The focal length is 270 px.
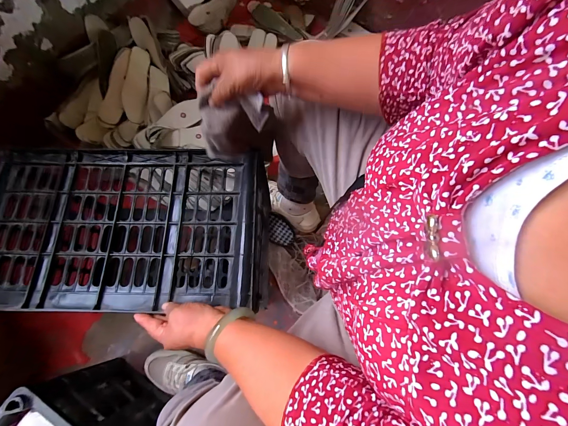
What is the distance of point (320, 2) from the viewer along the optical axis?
97.6cm

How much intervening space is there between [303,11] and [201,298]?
1189mm

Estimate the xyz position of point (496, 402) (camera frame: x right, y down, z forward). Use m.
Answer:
(0.104, 0.093, 0.134)

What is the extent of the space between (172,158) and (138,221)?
122mm

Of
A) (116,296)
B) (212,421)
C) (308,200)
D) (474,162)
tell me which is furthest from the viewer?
(308,200)

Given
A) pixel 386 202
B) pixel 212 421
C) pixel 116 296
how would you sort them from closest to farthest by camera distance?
pixel 386 202 → pixel 212 421 → pixel 116 296

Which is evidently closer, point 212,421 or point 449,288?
point 449,288

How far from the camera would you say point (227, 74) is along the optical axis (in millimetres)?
353

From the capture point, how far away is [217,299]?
1.351ft

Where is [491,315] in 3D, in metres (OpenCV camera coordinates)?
(0.110, 0.054, 0.145)

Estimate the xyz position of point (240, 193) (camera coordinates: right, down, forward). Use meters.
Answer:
(-0.074, -0.034, 0.463)

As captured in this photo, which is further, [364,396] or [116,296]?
[116,296]

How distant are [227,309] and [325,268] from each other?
0.543ft

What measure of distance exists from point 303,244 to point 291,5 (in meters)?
0.968

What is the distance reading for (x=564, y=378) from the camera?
0.369ft

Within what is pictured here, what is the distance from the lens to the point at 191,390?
0.467m

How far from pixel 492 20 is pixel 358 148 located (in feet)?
0.822

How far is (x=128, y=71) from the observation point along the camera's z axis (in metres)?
0.833

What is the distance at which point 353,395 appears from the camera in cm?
24.1

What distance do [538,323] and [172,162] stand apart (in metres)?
0.494

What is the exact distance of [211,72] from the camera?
14.78 inches

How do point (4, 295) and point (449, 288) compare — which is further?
point (4, 295)

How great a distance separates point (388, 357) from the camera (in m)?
0.194
